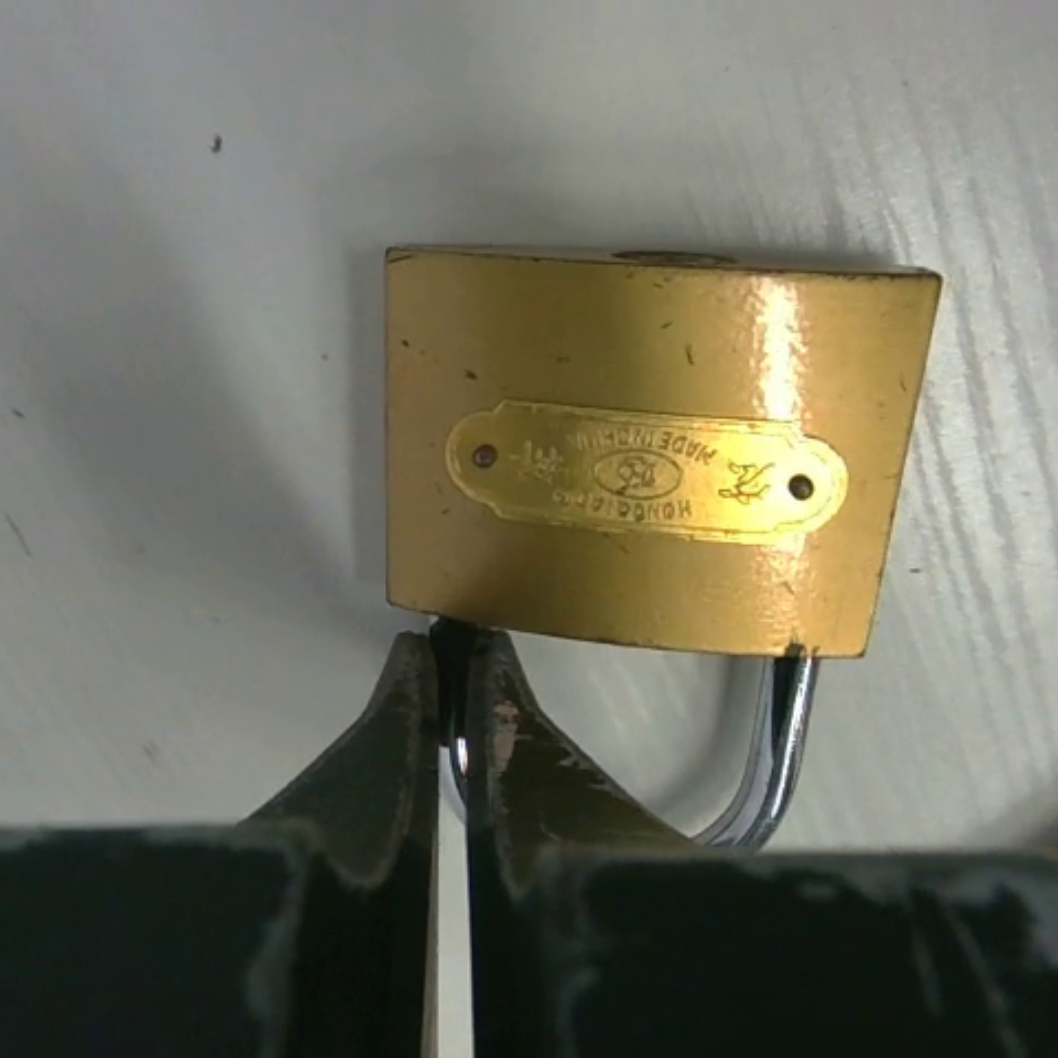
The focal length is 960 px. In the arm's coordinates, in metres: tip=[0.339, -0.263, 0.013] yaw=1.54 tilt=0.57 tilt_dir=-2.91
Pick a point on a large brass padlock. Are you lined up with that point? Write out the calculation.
Large brass padlock: pixel (653, 402)
Where the gripper would land: (461, 645)
Offset right in the picture ≈ 0.028 m
Offset up in the picture ≈ 0.043 m
Picture right, in the arm's axes = (cos(yaw), sin(yaw)) = (cos(1.54), sin(1.54)) = (0.031, 1.000)
Picture up, in the arm's axes = (-sin(yaw), cos(yaw)) = (-1.000, 0.031)
Move = offset right * picture right + offset up * picture up = 0.028 * (0.031, 1.000) + 0.043 * (-1.000, 0.031) = (-0.042, 0.029) m
Goal = tip + move = (0.339, -0.263) + (-0.042, 0.029) = (0.297, -0.234) m
Length of the move = sqrt((-0.042)^2 + 0.029^2) = 0.051 m
Lined up (within 0.02 m)? 0.051 >= 0.02, so no
